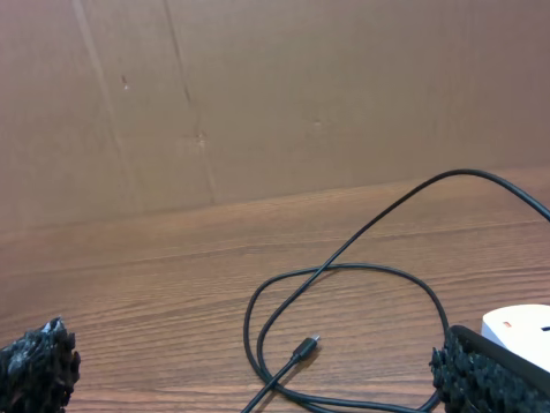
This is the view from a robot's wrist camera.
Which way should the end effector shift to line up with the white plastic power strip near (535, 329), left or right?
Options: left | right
right
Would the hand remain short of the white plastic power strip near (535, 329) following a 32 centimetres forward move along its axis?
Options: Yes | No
No
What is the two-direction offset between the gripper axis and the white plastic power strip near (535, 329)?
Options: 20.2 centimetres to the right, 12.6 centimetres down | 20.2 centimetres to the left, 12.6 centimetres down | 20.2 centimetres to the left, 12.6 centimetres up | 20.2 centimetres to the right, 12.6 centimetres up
20.2 centimetres to the right, 12.6 centimetres down
